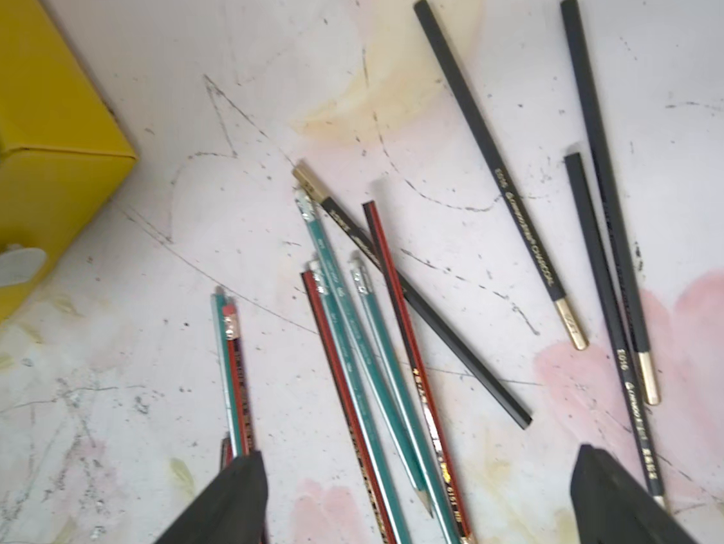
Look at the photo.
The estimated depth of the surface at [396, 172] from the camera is 227 mm.
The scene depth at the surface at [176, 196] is 289 mm.
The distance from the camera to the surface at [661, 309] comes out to 186 mm.
